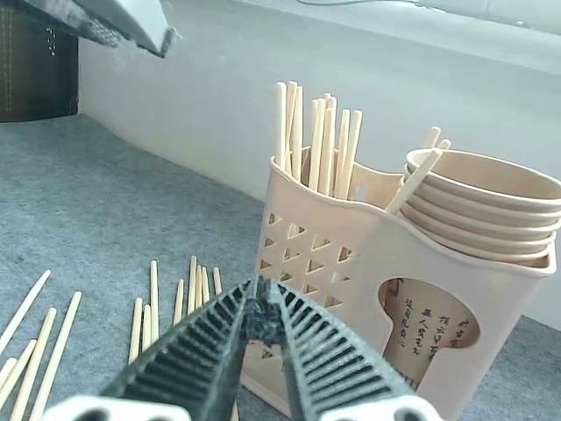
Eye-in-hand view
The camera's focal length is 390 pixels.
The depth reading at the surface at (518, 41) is 36.0 centimetres.
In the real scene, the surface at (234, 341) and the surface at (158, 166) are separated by 53.0 centimetres, point to point.
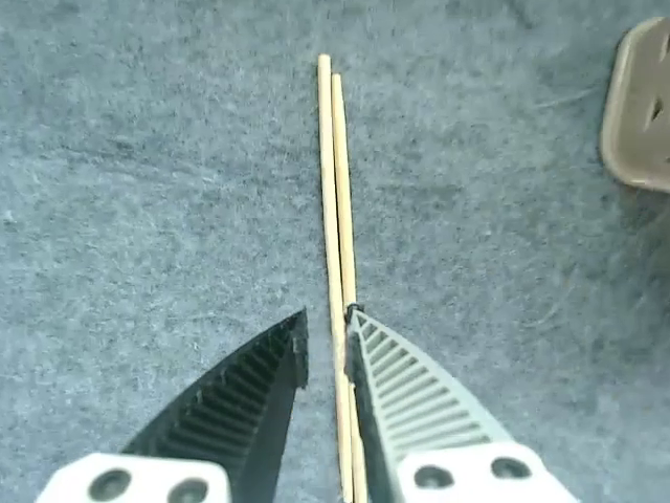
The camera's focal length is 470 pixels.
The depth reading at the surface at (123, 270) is 20.9 centimetres.
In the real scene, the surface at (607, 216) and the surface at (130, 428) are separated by 22.6 centimetres, point to point.
